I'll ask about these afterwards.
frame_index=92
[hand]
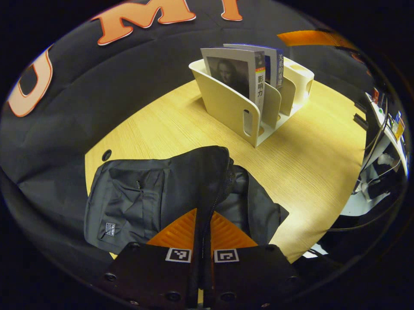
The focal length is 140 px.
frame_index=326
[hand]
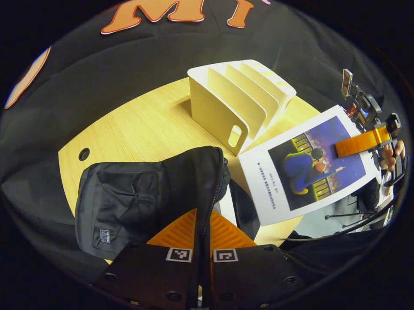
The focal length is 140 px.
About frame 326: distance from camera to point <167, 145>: 38.6cm
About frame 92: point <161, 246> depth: 6.6cm
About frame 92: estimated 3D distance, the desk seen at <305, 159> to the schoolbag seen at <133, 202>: 42.6cm
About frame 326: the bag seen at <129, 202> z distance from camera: 25.7cm
